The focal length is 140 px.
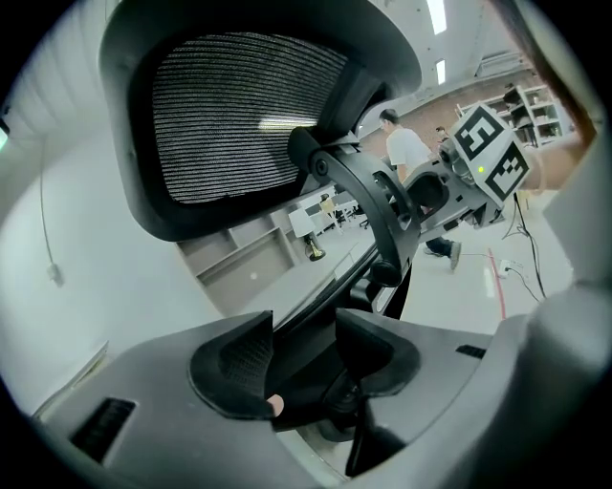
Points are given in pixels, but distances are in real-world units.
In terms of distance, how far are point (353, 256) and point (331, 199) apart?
8.845 feet

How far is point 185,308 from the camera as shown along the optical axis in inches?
23.95

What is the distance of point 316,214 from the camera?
4284 millimetres

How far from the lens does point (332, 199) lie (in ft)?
11.17

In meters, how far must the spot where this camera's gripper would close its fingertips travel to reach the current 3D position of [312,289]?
0.64

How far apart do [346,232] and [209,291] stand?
3405 millimetres

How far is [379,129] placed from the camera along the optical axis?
13.253 feet

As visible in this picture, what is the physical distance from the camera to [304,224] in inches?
39.01

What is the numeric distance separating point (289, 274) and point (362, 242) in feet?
6.76

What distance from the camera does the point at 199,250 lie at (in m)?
0.74

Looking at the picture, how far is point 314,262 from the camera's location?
102.6cm

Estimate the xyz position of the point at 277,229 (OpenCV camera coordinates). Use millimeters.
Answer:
(-207, -95, 1038)

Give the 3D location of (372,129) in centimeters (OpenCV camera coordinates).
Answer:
(234.9, -403.2, 407.9)

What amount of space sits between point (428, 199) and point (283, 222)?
975 millimetres

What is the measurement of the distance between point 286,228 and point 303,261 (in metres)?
0.29

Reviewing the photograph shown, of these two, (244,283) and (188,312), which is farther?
(244,283)

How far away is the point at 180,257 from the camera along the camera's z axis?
62.5 centimetres

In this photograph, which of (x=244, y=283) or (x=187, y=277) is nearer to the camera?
(x=187, y=277)

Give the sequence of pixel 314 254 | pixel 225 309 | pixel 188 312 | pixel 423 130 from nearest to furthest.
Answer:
pixel 188 312
pixel 225 309
pixel 314 254
pixel 423 130

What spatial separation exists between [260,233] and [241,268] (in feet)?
0.91

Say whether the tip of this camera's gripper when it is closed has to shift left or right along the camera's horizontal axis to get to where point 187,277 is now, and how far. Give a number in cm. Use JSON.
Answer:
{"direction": "left", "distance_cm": 64.5}

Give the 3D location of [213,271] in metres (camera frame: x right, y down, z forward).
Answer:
(-0.569, 0.180, 0.793)

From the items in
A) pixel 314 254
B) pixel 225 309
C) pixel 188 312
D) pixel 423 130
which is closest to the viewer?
pixel 188 312

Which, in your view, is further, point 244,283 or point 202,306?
point 244,283

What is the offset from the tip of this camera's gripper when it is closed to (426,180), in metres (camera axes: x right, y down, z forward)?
(0.171, -0.147, 0.059)

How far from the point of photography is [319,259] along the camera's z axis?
3.385 feet

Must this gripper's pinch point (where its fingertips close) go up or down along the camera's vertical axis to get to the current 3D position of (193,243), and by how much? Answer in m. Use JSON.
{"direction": "up", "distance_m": 0.051}
